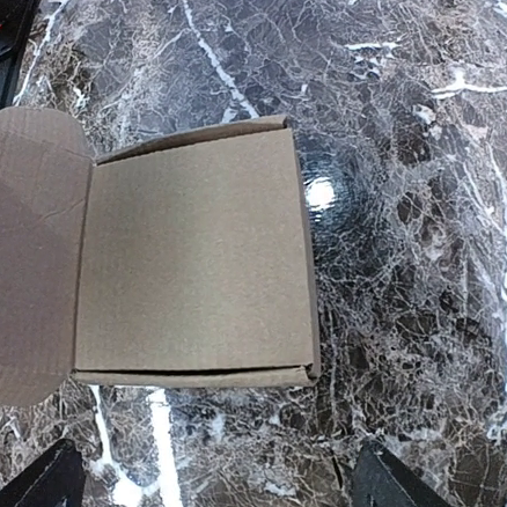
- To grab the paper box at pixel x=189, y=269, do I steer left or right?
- Left.
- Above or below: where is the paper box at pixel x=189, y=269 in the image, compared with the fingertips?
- Above.
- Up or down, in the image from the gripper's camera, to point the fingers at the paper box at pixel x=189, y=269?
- Up.
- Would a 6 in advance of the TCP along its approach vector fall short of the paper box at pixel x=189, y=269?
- No.
